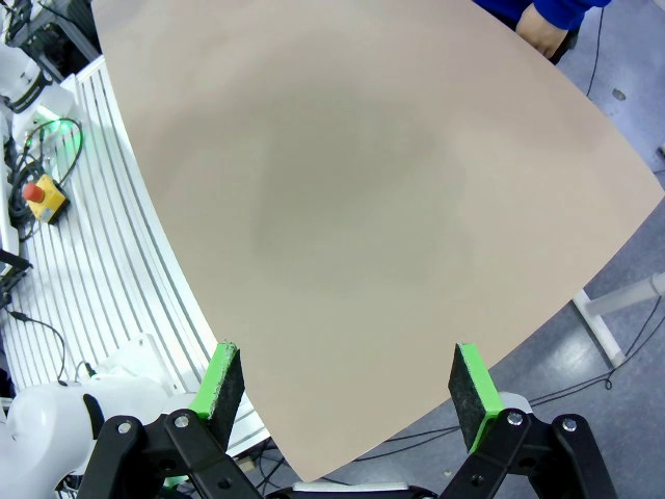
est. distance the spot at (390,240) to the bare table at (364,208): 1.9 in.
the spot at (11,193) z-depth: 26.9 in.
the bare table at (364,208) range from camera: 16.5 in.
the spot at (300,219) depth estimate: 16.7 in.
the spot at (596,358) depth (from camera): 43.3 in.
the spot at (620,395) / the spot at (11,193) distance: 80.1 in.
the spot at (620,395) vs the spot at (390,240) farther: The spot at (620,395).
